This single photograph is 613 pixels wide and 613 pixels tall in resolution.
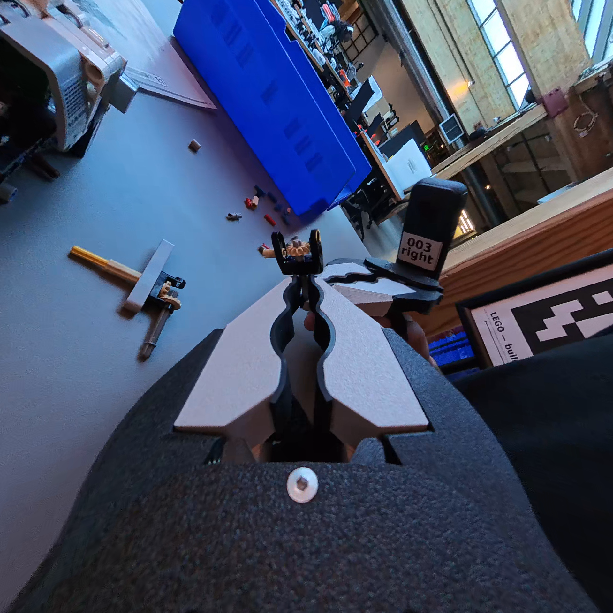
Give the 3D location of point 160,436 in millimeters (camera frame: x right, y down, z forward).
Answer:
(-35, 31, 62)

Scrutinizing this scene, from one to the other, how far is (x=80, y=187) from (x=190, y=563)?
192 millimetres

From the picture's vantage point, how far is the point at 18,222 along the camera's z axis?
120 millimetres

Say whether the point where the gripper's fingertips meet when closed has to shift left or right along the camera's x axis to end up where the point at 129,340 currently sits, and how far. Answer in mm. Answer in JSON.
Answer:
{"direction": "left", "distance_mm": 93}

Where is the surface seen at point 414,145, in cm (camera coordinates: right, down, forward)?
(146.3, -218.0, 348.1)

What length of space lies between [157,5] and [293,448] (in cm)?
53.1

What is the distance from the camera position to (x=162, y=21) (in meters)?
0.316

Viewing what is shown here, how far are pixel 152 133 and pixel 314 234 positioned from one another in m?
0.193

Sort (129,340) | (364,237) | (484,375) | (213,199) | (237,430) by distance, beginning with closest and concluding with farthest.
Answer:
(237,430)
(129,340)
(213,199)
(484,375)
(364,237)

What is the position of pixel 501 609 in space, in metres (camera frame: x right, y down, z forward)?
(0.028, 0.043, 0.037)

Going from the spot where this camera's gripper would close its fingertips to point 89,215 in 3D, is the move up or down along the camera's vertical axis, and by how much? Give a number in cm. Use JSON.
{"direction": "up", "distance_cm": 3.7}

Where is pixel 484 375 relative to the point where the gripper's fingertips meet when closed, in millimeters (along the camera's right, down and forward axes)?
(212, 96, 153)

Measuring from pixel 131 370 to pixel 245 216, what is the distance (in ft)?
0.632

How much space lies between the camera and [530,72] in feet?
12.010

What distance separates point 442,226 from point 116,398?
10.20 inches

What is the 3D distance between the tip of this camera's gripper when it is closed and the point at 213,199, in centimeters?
15.1

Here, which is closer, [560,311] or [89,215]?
[89,215]

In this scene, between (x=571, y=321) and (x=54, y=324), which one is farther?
(x=571, y=321)

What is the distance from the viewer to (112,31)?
229 mm

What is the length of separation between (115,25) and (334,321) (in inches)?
13.79

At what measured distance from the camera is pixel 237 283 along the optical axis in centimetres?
21.9

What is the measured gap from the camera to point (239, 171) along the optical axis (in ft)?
1.000

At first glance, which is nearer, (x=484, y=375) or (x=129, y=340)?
(x=129, y=340)

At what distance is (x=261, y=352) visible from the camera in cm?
8.6

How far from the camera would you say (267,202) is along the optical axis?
0.322 meters

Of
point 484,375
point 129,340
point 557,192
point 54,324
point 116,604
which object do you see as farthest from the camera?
point 557,192

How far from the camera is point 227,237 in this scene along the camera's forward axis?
9.19 inches
